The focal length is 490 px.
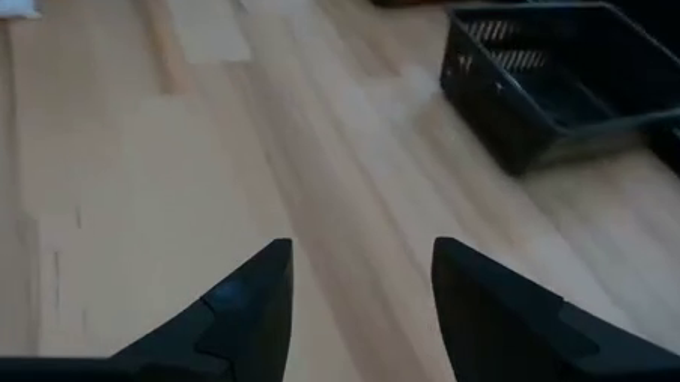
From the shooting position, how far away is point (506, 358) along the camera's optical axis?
0.075 meters

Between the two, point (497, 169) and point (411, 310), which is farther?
point (497, 169)

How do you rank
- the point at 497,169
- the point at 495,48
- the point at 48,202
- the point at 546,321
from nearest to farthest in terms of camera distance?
the point at 546,321, the point at 48,202, the point at 497,169, the point at 495,48

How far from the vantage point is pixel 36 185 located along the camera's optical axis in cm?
21.1

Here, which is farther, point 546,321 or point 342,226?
point 342,226

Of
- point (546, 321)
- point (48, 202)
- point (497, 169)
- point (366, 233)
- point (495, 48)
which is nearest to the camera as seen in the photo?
point (546, 321)

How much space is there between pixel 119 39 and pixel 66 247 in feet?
0.480

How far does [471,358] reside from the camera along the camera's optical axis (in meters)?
0.087

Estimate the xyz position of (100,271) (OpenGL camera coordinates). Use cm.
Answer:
(-9.8, -3.3, -19.5)

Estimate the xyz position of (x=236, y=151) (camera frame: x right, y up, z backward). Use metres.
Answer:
(-0.054, 0.021, -0.255)

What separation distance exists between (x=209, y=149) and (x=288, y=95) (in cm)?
6.7

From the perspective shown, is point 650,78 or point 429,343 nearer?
point 429,343

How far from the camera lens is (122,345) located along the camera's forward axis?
180 mm

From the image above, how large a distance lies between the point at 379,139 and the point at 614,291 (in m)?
0.148

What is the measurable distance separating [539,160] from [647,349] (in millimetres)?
226

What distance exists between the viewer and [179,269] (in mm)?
205

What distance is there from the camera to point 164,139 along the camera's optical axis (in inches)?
9.73

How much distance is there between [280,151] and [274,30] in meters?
0.114

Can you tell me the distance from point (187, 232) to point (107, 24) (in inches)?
6.35

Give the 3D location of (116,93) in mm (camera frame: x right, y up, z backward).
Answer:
(-121, 53, -258)

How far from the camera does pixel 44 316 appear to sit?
0.178 meters

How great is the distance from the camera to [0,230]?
0.194 meters

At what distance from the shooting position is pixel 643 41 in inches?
13.64
